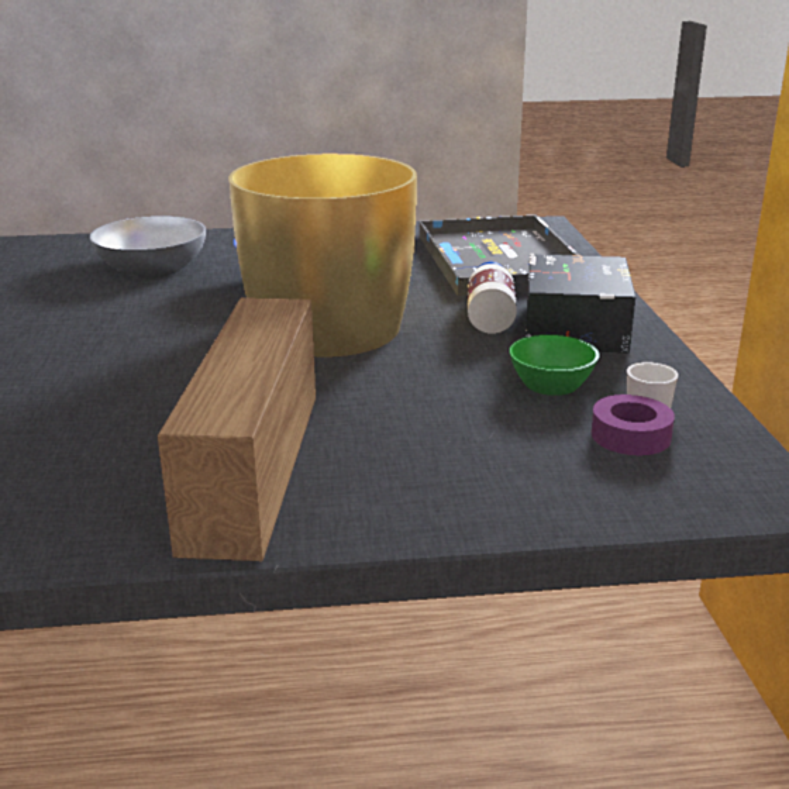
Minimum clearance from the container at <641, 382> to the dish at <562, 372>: 2.5 centimeters
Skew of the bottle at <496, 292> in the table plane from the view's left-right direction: 86°
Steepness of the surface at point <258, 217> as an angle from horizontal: 89°
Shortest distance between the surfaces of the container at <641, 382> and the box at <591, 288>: 7.7 centimeters
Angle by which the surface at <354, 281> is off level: 85°
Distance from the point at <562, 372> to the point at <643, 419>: 6.9 centimeters
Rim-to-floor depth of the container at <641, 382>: 2.1 centimeters
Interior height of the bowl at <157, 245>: 3.3 centimeters
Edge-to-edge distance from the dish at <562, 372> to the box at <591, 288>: 3.3 centimeters
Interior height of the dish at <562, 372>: 2.2 centimeters
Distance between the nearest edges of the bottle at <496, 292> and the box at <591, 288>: 0.9 centimeters
